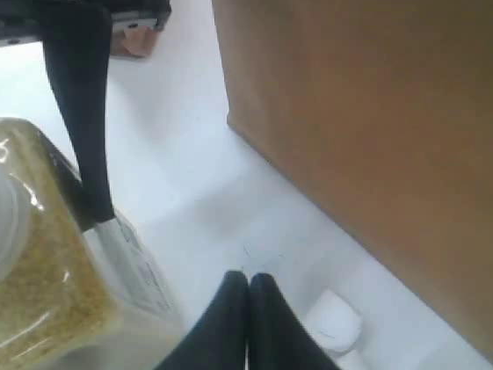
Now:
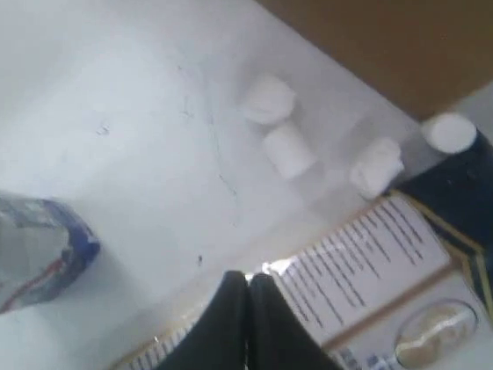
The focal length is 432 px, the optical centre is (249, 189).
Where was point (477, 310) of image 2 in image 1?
out of view
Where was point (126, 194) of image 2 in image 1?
out of view
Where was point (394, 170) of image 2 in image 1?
out of view
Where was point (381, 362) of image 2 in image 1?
out of view
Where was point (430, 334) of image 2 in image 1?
out of view
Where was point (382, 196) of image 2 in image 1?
out of view
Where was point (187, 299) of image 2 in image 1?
out of view
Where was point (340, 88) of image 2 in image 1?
[409, 315]
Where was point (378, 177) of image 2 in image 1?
out of view
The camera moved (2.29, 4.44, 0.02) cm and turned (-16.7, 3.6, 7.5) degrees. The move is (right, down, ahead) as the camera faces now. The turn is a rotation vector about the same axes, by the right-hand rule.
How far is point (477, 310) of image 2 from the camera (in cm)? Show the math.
Match in image 1: out of view, so can't triangulate
Estimated depth ~ 21.5 cm
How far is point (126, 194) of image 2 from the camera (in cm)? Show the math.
Match in image 1: out of view, so can't triangulate
Estimated depth ~ 24.8 cm
